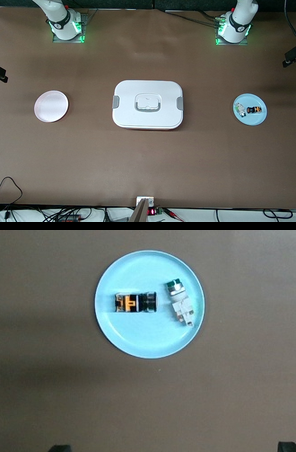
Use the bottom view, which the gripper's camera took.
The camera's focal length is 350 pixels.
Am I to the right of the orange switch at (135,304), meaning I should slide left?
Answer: Yes
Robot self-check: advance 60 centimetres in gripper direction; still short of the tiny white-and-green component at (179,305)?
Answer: No
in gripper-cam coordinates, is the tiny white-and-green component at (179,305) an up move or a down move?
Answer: Up
